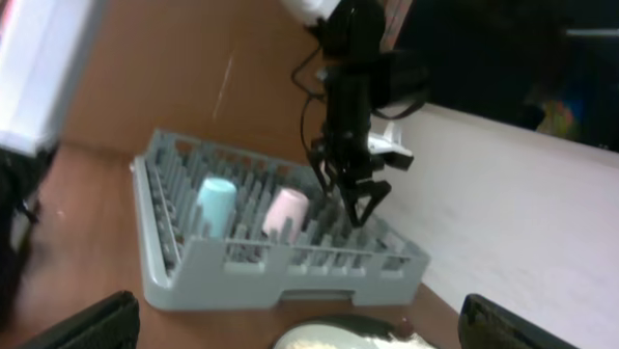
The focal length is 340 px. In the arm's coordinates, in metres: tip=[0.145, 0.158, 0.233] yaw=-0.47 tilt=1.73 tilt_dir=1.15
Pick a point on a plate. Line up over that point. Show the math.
Plate: at (329, 336)
Where the gripper would land: below the picture
Gap right in the picture ≈ 0.119 m
Gap up in the picture ≈ 0.297 m
Picture right, in the arm's axes = (cos(yaw), sin(yaw)) = (cos(-0.47), sin(-0.47)) = (0.892, -0.453)
Picture up, in the arm's axes = (-sin(yaw), cos(yaw)) = (0.453, 0.892)
Move = gap right × picture right + gap up × picture up = 0.119 × (0.892, -0.453) + 0.297 × (0.453, 0.892) = (0.241, 0.211) m
Goal = tip + move = (0.145, 0.158) + (0.241, 0.211) = (0.386, 0.369) m
Distance to move = √(0.241² + 0.211²) = 0.320 m
Already lined up (within 0.02 m)? 0.320 ≥ 0.02, so no
